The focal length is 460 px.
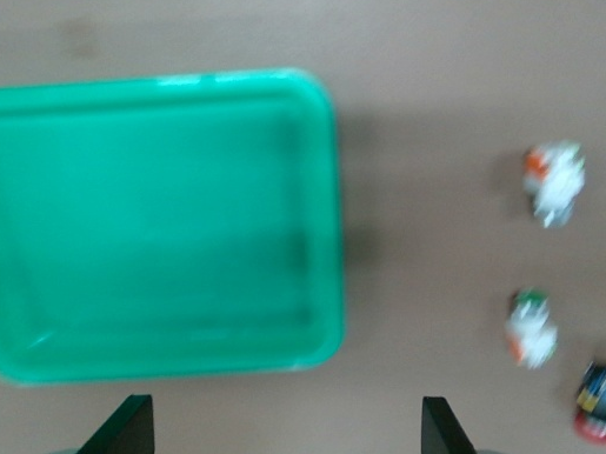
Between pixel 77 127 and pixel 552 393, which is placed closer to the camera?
pixel 77 127

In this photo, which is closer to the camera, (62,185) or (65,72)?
(65,72)

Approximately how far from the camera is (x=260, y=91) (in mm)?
354

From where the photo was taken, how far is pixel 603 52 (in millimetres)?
354

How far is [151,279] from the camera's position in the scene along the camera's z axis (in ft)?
1.426

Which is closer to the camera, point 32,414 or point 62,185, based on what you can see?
point 62,185

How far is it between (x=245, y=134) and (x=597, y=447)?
525 millimetres

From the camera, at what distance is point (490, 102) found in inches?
14.52

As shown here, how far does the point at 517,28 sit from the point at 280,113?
19.5 cm

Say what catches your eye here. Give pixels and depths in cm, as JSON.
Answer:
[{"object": "green tray", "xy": [332, 218], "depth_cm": 38.3}]

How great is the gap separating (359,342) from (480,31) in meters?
0.301

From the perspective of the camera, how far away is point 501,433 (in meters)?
0.504

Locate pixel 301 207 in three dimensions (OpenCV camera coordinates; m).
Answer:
(-0.001, -0.017, 0.409)

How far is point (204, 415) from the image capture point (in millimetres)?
491

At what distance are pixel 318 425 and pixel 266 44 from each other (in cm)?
38.9

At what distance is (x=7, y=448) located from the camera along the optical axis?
508mm

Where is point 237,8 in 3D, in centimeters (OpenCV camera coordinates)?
(-4.9, -16.3, 34.3)

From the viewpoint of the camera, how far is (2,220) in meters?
0.410
